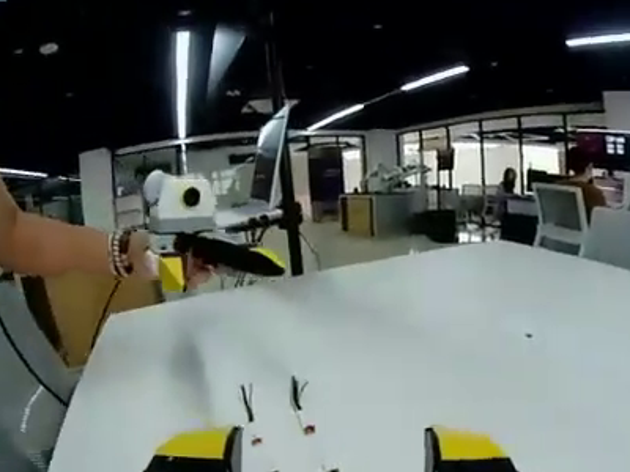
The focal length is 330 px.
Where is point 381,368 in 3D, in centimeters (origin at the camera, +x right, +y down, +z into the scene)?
(7.6, 15.0, 35.0)

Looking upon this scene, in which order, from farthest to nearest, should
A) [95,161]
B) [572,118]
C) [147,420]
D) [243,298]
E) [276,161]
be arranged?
[95,161]
[572,118]
[276,161]
[243,298]
[147,420]

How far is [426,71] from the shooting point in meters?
4.420

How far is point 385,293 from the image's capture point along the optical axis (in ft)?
1.983

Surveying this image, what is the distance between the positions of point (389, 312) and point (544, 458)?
1.159 ft

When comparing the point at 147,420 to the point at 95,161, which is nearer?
the point at 147,420

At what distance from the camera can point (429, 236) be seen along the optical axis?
16.801 ft

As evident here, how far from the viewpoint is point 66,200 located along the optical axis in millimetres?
4956

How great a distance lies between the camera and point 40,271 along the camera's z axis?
1.186ft

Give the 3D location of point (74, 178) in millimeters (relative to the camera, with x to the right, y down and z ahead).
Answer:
(-4558, -1286, 5100)

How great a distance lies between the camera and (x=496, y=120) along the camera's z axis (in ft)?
16.900

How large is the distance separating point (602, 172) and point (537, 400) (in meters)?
3.128

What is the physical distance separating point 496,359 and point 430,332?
110 millimetres

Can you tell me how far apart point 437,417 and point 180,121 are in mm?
6134

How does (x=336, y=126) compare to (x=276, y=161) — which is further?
(x=336, y=126)

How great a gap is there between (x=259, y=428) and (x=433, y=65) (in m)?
5.090

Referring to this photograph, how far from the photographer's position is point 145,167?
5.610 m

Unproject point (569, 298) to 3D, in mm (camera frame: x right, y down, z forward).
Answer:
(478, 98, 484)

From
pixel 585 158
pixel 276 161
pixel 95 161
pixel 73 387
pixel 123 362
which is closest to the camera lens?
pixel 73 387

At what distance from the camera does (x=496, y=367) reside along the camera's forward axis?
0.318 metres

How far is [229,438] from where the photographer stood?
8.8 centimetres

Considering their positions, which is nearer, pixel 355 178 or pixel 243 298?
pixel 243 298

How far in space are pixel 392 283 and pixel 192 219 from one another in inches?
17.10
